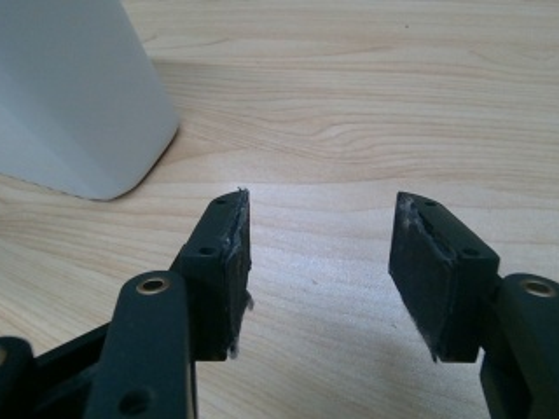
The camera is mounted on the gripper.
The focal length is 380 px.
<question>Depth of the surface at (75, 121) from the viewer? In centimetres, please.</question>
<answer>Approximately 15.9 cm</answer>
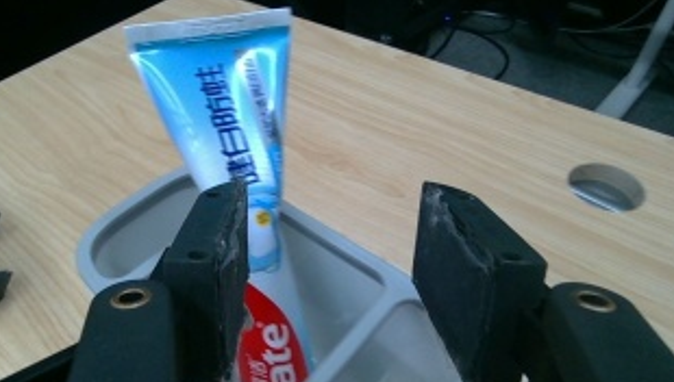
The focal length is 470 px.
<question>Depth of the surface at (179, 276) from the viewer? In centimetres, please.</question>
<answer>Approximately 7.1 cm</answer>
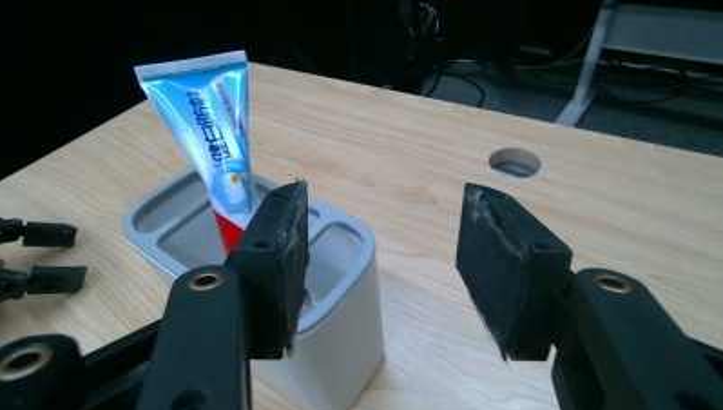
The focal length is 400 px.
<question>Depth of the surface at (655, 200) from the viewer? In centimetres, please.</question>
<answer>Approximately 34.5 cm</answer>
